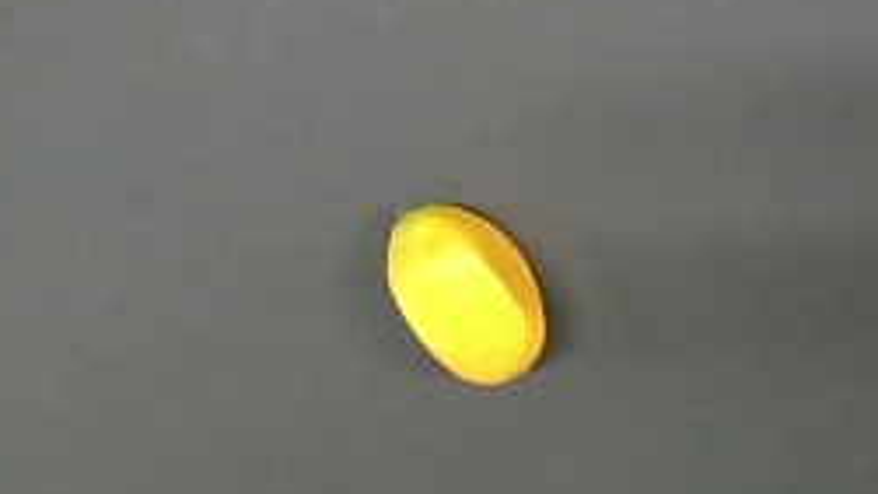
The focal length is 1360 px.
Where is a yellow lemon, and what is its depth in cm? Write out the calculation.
Location: (459, 282)
Endpoints: (424, 209), (510, 381)
Span in the image = √((510 - 424)² + (381 - 209)²) = 192 px
Physical span ≈ 8.2 cm
Depth = focal length × physical span / span in the image = 1360 × 8.2 / 192 = 58.1 cm
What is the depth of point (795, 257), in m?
0.591
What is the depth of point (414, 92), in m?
0.578
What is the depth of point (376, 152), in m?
0.585
